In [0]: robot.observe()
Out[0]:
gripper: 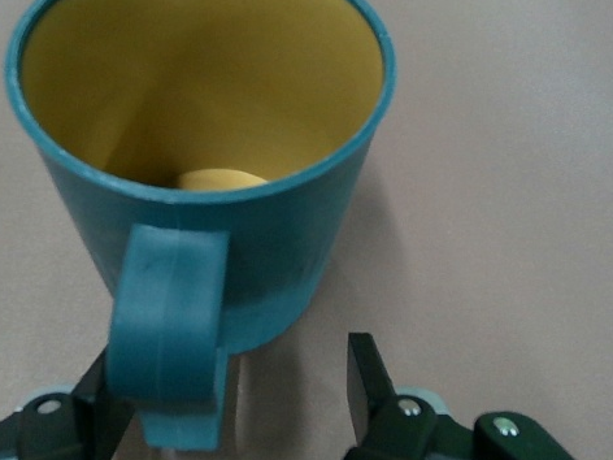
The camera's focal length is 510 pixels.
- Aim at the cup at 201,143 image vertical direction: Up
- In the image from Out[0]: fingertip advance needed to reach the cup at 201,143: 2.6 cm
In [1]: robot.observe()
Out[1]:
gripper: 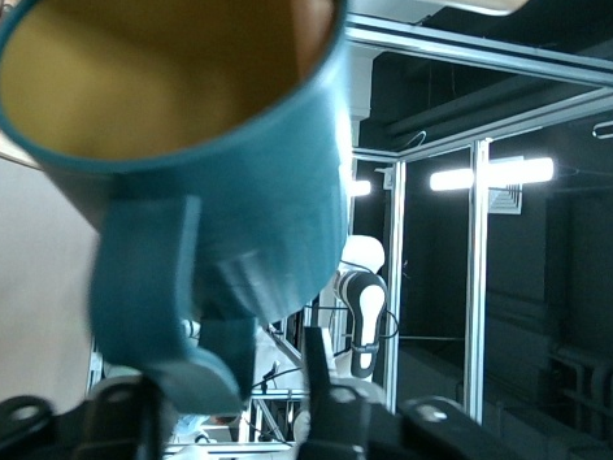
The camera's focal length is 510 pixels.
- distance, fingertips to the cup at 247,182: 9.9 cm
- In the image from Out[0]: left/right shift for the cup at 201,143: 1.7 cm left
